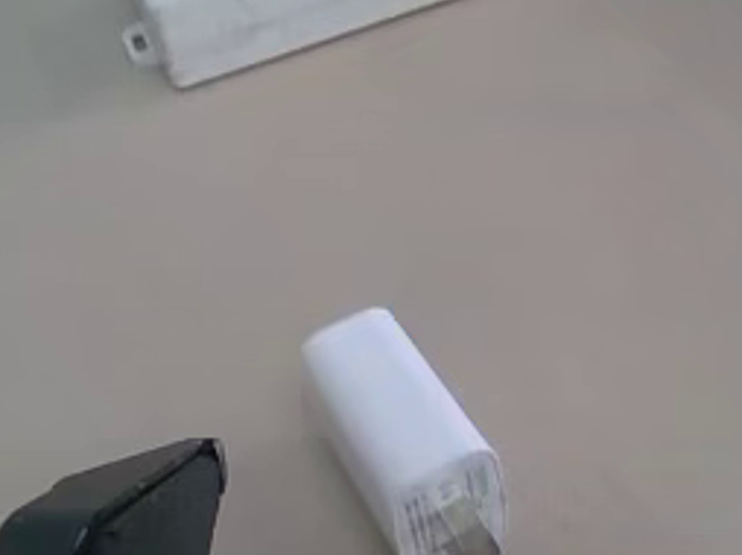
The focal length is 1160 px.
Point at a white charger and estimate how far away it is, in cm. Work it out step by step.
Pixel: (413, 451)
Edge pixels: (359, 489), (472, 421)
Span in pixels = sqrt((472 - 359)^2 + (489 - 421)^2) = 132 px
Actual span: about 2.5 cm
Distance = focal length * actual span / span in pixels = 1160 * 2.5 / 132 = 22.0 cm
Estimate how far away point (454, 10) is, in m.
0.35
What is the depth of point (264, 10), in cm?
33.3
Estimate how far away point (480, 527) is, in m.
0.23
